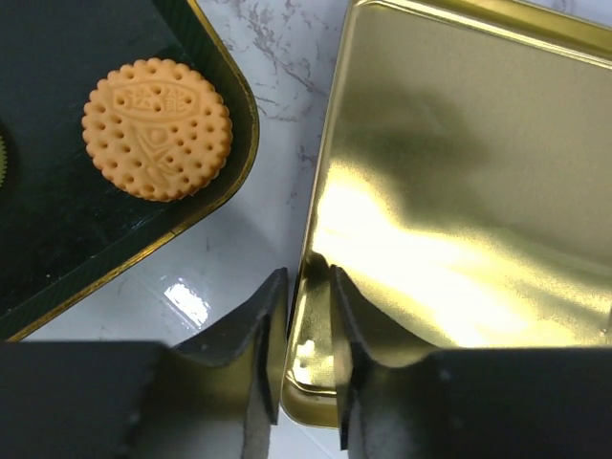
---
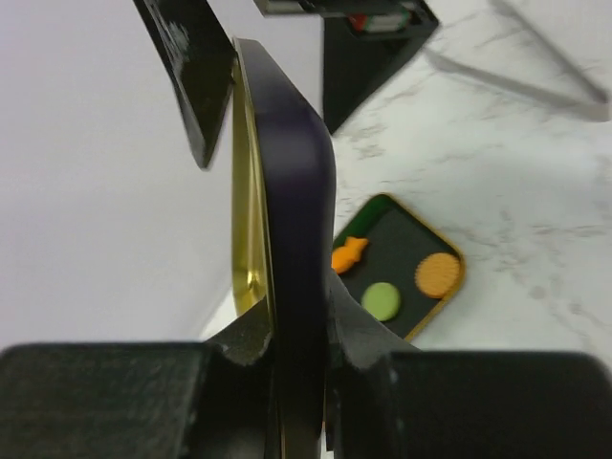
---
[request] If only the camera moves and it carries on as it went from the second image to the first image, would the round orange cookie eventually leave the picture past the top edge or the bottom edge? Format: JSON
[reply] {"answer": "the top edge"}
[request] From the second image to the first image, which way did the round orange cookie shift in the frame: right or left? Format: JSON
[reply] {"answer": "left"}
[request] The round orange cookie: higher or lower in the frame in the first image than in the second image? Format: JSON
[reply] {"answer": "higher"}
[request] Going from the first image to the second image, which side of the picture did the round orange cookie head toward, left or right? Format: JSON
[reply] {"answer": "right"}
